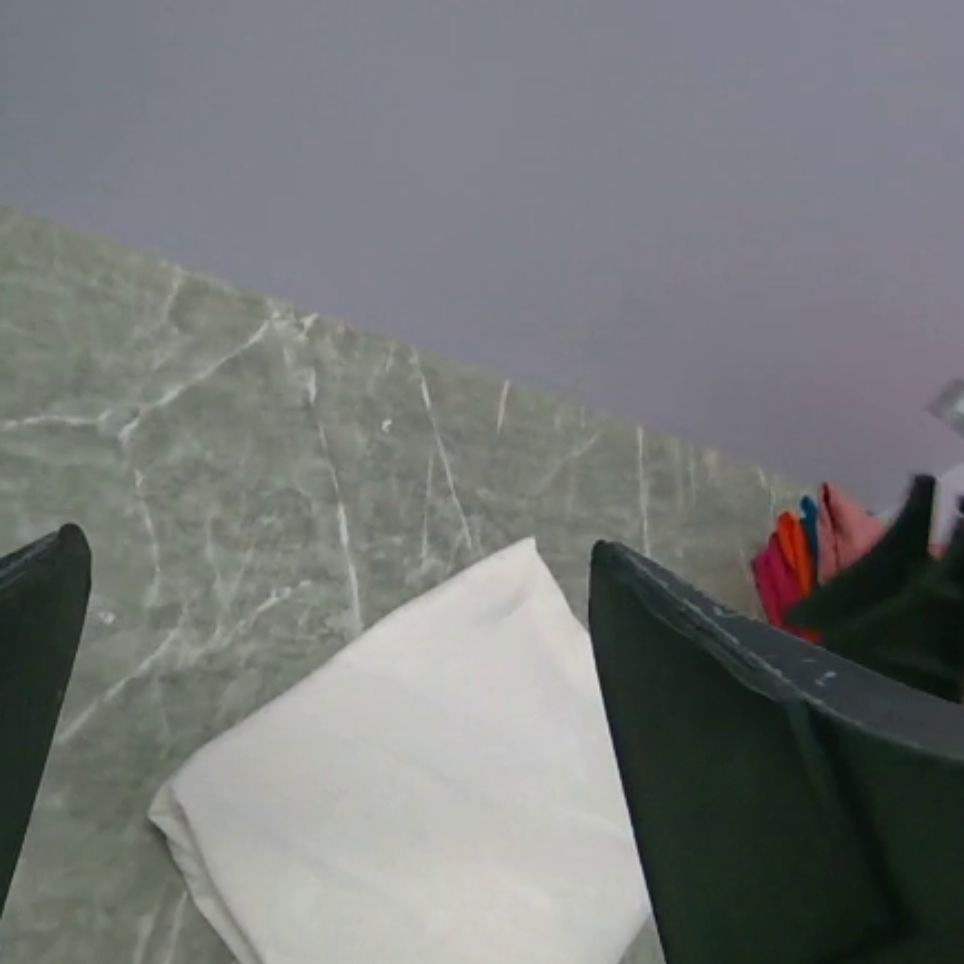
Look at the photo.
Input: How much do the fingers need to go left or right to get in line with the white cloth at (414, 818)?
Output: Taken left-right from the claw, the white cloth at (414, 818) is located 2.7 centimetres right.
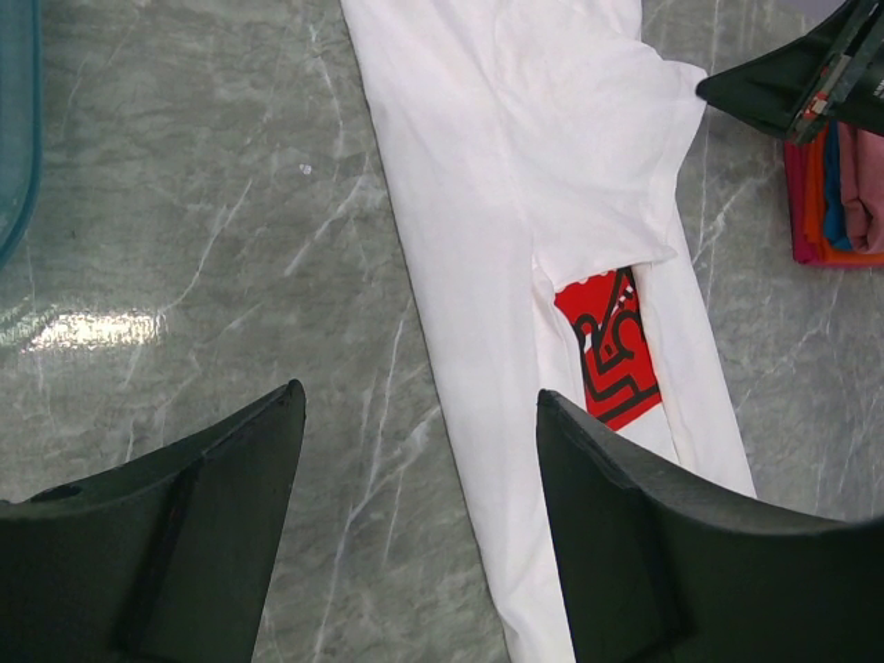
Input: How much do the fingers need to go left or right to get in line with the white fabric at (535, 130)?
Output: Taken left-right from the claw, the white fabric at (535, 130) is located 7.4 centimetres right.
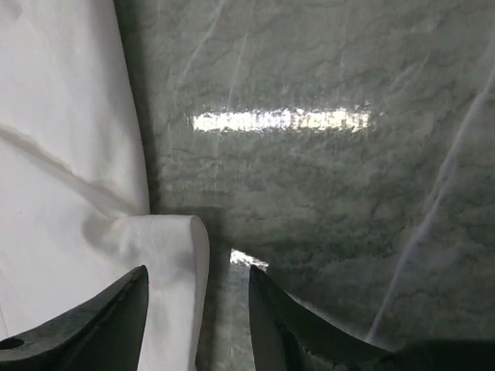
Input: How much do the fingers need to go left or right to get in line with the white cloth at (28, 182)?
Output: Taken left-right from the claw, the white cloth at (28, 182) is located 9.9 centimetres left.
